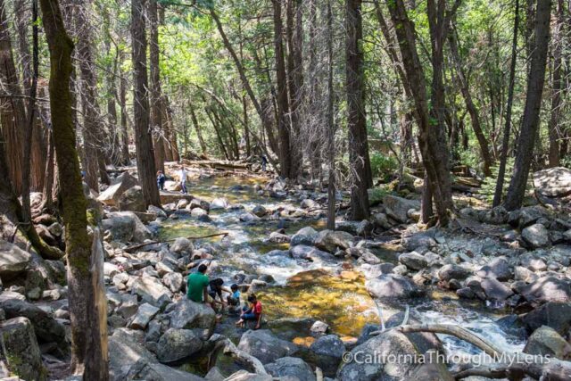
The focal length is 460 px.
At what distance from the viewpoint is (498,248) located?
35.7 feet

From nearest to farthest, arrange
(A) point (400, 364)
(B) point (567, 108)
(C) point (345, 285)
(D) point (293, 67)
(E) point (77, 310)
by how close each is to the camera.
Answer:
(E) point (77, 310)
(A) point (400, 364)
(C) point (345, 285)
(B) point (567, 108)
(D) point (293, 67)

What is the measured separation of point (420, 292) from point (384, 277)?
2.65 feet

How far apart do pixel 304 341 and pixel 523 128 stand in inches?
364

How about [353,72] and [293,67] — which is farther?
[293,67]

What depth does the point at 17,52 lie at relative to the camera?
8859 mm

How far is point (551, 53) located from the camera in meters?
13.6

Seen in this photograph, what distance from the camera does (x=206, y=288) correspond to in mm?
8125

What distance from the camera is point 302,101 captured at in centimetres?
1263

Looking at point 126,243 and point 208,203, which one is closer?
point 126,243

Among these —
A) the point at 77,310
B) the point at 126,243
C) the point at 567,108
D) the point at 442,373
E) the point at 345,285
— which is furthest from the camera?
the point at 567,108

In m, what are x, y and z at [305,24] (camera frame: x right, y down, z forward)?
(0.56, -4.66, 12.88)

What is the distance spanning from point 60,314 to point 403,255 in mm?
7258

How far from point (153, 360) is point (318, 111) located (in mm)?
7470

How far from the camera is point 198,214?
15.9 meters

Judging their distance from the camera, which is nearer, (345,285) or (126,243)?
(345,285)

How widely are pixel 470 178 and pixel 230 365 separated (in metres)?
17.2

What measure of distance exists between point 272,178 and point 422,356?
1981 centimetres

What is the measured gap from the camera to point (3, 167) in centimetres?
762

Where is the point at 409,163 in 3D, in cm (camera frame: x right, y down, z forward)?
(625, -134, 2303)

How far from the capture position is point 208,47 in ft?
80.1

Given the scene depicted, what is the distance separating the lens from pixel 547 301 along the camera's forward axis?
8008mm

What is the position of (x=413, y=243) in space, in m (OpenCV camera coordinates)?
(3.33, 1.37, 11.94)
